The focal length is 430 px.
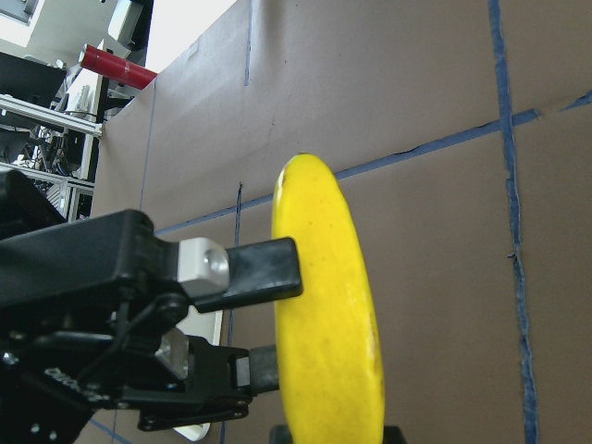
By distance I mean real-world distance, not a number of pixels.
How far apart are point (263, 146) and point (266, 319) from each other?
9.75 inches

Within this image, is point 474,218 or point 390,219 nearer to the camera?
point 474,218

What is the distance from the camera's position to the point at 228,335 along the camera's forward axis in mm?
607

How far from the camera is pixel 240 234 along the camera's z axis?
0.631 metres

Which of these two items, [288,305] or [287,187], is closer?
[288,305]

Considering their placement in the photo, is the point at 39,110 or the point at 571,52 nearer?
the point at 571,52

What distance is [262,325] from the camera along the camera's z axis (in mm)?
552

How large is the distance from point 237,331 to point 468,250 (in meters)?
0.350

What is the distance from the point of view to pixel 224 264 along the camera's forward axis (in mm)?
147

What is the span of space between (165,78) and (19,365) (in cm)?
93.6

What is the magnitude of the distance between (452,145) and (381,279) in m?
0.143

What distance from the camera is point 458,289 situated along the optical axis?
36.1cm

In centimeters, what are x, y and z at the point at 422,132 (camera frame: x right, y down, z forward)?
(12.2, -8.6, 41.7)

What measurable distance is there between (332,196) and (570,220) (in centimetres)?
23.9

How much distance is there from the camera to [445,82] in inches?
16.03

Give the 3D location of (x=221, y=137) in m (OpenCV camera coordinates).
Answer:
(-0.129, -0.142, 0.730)

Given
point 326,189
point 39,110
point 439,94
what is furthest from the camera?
point 39,110

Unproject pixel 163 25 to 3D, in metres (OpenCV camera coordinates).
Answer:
(-0.434, -0.633, 1.385)

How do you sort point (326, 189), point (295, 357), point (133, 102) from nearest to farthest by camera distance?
point (295, 357), point (326, 189), point (133, 102)

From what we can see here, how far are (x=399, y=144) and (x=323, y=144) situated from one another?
0.115m

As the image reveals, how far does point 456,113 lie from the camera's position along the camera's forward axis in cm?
39.3

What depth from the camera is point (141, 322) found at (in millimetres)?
153

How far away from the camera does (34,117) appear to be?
122.5cm
